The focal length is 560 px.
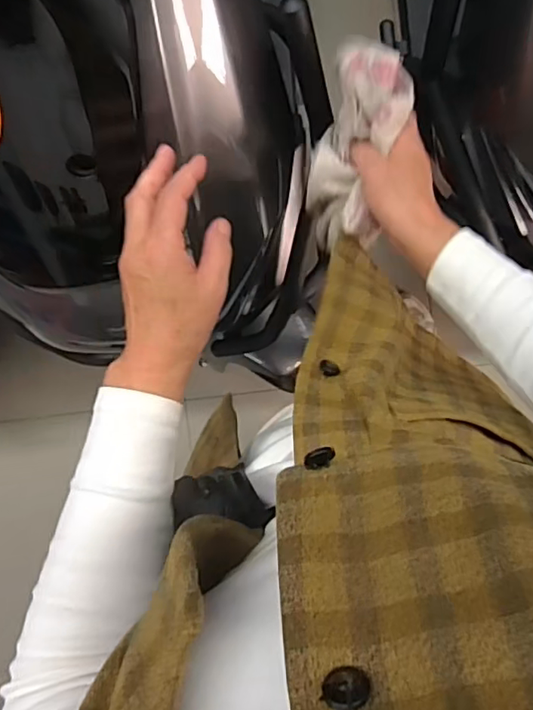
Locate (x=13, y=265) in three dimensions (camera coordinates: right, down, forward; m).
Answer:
(-0.262, -0.096, 0.609)

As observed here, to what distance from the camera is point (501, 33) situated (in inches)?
19.33

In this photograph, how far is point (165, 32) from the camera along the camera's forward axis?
39.5cm

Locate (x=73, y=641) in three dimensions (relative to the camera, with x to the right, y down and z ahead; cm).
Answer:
(-11.0, 16.6, 35.1)

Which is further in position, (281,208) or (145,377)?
(281,208)

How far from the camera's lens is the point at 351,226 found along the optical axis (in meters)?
0.461

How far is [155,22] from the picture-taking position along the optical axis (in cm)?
39.3

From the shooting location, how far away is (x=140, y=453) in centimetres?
37.8

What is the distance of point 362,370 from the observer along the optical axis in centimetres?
39.5

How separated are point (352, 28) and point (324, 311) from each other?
128.5 centimetres

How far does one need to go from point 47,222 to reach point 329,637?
19.72 inches

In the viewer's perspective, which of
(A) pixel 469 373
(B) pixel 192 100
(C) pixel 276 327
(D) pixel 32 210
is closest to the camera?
(B) pixel 192 100

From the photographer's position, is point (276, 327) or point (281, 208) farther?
point (276, 327)

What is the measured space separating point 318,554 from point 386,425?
0.484 feet

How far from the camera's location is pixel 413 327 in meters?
0.530

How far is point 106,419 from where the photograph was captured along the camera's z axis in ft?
1.288

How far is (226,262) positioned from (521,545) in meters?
0.275

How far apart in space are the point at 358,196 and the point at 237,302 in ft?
0.760

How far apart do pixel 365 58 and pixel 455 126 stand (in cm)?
20.4

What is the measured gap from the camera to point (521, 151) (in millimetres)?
522

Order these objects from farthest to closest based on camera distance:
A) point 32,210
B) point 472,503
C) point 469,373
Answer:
1. point 32,210
2. point 469,373
3. point 472,503

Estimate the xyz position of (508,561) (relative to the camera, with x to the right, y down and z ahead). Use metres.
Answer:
(0.088, 0.074, 0.200)
